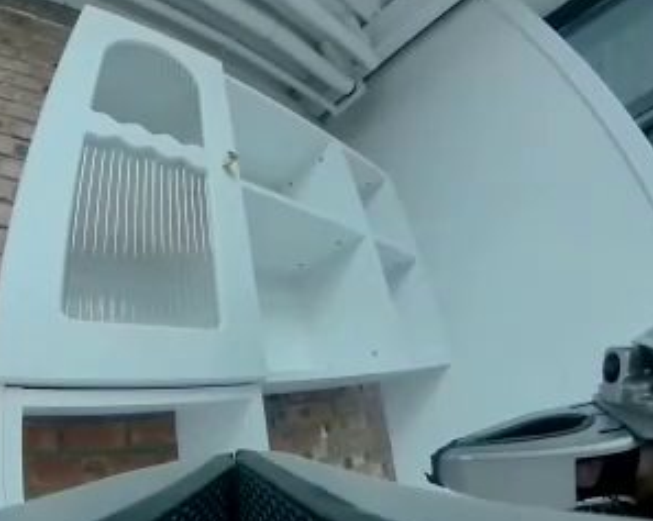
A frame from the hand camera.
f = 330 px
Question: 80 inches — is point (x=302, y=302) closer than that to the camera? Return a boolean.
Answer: True

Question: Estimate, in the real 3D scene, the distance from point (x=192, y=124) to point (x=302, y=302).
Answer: 21.5 inches

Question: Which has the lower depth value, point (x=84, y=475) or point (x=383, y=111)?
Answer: Point (x=84, y=475)

